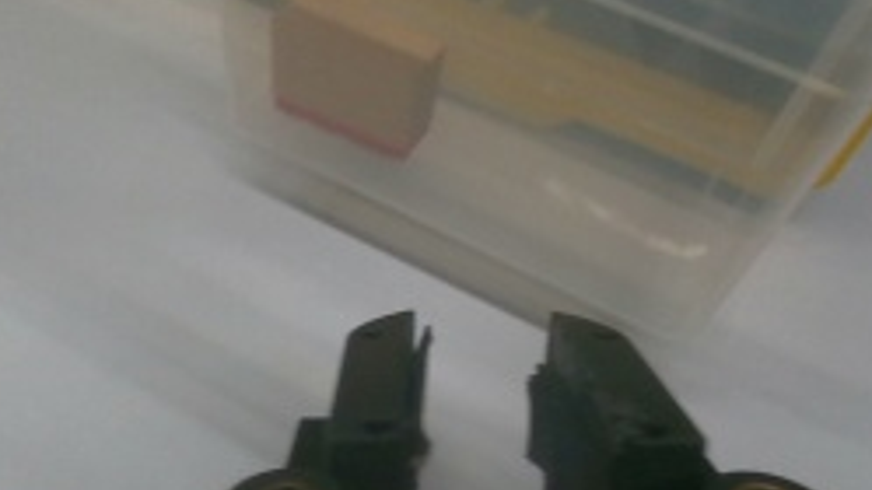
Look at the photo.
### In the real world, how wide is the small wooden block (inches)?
around 1.4 inches

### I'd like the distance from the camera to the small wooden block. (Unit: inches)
around 5.8 inches

